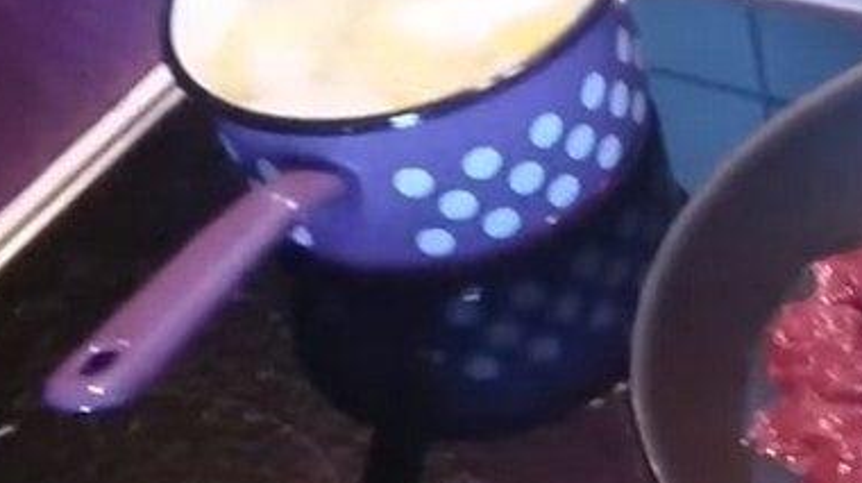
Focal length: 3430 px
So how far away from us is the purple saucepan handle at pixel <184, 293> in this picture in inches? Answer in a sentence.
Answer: The image puts the purple saucepan handle at pixel <184, 293> at a depth of 37.9 in.
